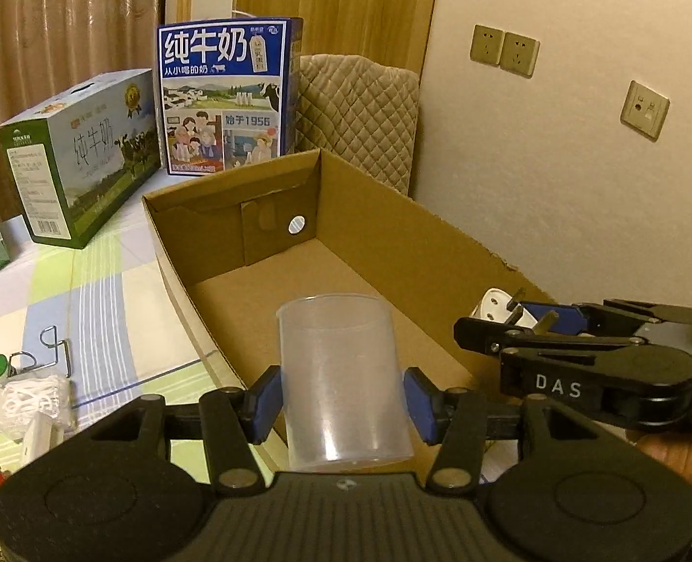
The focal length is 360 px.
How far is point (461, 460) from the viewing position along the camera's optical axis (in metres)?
0.065

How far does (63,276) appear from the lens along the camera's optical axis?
1.235ft

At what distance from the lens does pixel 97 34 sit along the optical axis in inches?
32.13

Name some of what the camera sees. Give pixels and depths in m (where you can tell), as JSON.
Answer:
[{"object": "clear plastic cup", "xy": [343, 380]}, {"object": "blue milk carton", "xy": [225, 97], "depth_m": 0.497}, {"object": "wire clip", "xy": [55, 344]}, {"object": "worktop", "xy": [111, 287], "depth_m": 0.377}, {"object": "open cardboard box", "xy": [404, 248], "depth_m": 0.358}, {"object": "green milk carton", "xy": [81, 155], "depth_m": 0.377}]

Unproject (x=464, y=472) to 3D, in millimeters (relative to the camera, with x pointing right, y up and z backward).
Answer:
(23, -37, -61)

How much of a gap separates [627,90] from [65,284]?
3.099ft

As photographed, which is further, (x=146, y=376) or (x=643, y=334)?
(x=146, y=376)

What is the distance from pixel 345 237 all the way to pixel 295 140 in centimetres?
28.4

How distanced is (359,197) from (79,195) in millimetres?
383

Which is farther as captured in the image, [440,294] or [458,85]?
[458,85]

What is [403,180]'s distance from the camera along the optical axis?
34.93 inches

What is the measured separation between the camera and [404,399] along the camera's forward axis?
129mm

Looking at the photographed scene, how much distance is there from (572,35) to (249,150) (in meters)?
0.656

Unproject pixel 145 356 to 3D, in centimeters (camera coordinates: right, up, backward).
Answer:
(-19.9, -7.4, -31.6)

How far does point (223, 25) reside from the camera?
1.367ft

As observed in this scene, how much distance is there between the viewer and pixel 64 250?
414mm

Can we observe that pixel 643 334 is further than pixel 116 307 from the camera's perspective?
No

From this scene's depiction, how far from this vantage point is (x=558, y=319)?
202 millimetres
